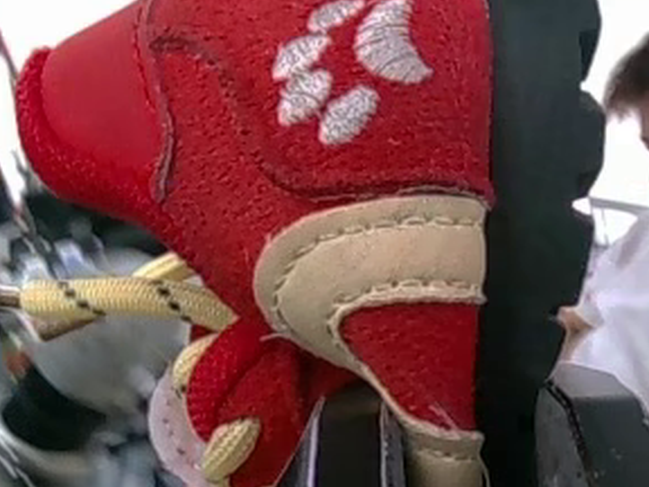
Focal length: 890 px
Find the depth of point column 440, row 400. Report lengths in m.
0.083

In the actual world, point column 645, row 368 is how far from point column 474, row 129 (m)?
0.972

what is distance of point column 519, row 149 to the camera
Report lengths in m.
0.087

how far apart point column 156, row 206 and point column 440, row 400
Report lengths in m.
0.036

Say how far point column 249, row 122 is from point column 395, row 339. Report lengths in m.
0.025

